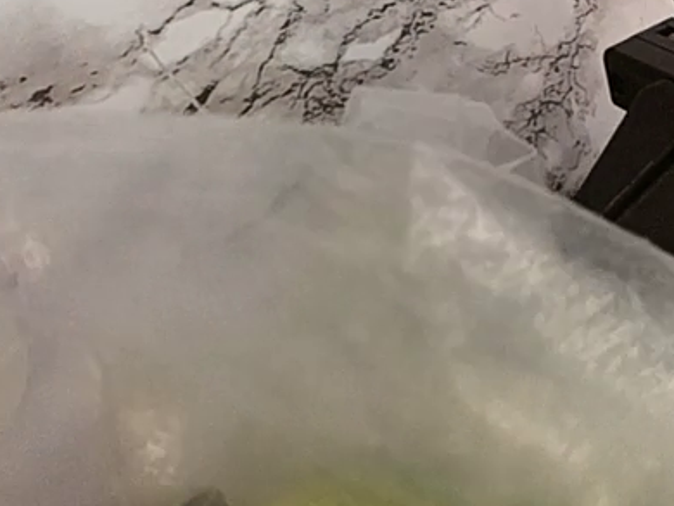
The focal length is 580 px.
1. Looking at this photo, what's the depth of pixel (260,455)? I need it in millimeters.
The camera is 106 mm from pixel (260,455).
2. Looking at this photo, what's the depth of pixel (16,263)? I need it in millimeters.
The camera is 96 mm from pixel (16,263).
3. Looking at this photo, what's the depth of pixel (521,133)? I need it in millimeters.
The camera is 165 mm from pixel (521,133).
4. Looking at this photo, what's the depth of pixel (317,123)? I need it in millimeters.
The camera is 132 mm from pixel (317,123).
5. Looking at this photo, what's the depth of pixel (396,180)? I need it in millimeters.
The camera is 130 mm from pixel (396,180).
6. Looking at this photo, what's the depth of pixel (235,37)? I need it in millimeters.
The camera is 126 mm from pixel (235,37).
